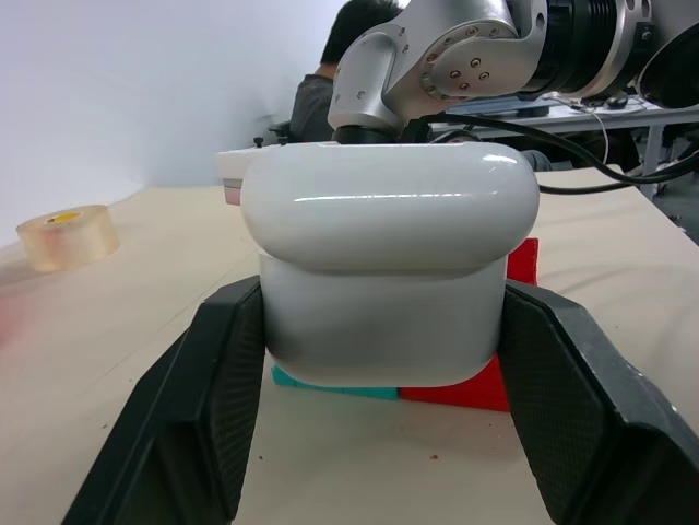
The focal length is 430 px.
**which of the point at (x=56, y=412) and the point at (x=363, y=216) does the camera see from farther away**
Probably the point at (x=56, y=412).

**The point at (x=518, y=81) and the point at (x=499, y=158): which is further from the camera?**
That's the point at (x=518, y=81).

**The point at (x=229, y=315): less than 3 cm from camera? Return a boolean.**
false

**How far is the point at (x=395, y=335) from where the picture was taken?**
Maybe 8.4 cm.

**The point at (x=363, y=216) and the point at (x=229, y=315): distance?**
2.9 cm

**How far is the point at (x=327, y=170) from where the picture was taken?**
7.7 cm from the camera.

